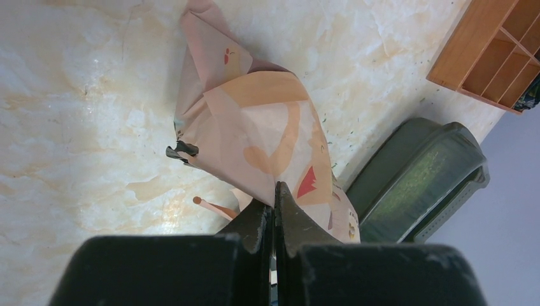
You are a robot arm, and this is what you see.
* **the spot at pixel (463, 169) camera range:** 379 mm.
* **depth of the spot at pixel (6, 127):** 188 mm.
* **3D distance between the spot at pixel (111, 60) and the spot at pixel (463, 169):** 432 mm.
* **proximity winner the spot at pixel (500, 217) vs the spot at pixel (414, 173):** The spot at pixel (414, 173).
